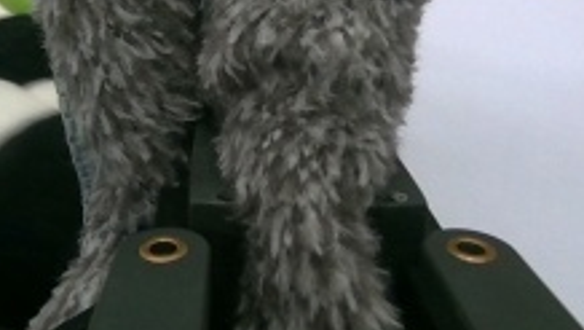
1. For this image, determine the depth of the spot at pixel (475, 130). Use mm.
280 mm from the camera.
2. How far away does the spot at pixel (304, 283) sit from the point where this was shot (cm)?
7.1 cm or so.
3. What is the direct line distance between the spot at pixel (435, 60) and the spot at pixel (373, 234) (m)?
Just about 0.244 m.
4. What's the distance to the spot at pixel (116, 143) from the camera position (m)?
Roughly 0.088 m from the viewpoint.
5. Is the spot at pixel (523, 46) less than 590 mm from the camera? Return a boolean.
True
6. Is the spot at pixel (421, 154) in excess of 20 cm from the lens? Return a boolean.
True
